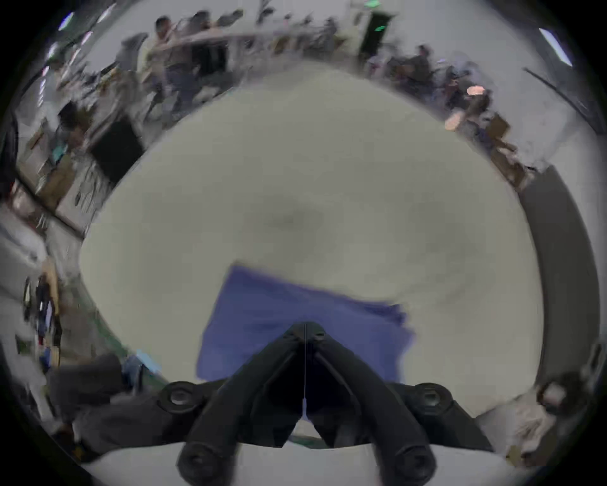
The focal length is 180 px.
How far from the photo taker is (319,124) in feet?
1.44

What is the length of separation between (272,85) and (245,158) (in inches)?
18.64

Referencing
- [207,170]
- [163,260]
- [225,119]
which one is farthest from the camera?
[225,119]

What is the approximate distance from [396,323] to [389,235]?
0.550 feet

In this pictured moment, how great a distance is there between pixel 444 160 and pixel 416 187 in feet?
1.10

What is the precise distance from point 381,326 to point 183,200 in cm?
41.6

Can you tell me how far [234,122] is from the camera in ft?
1.29

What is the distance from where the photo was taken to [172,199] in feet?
0.93

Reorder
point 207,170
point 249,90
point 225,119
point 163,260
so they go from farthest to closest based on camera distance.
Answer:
point 249,90 → point 225,119 → point 207,170 → point 163,260

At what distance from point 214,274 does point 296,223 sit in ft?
0.52

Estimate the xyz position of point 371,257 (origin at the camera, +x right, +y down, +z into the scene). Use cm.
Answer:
(12.1, 2.5, 30.6)

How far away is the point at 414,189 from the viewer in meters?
0.40

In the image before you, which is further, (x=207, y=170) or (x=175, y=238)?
(x=207, y=170)

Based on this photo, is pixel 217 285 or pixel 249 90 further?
pixel 249 90

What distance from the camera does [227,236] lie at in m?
0.28

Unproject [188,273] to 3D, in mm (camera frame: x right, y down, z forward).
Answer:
(-180, 47, 242)

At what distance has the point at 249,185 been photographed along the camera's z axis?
0.32 meters

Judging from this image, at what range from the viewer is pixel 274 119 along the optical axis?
419mm

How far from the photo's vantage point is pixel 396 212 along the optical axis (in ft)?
1.18

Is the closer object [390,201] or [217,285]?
[217,285]

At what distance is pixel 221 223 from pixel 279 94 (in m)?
0.54

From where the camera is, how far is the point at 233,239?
27.7 cm

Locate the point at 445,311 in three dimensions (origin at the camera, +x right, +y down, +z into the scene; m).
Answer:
(0.303, 0.146, 0.288)
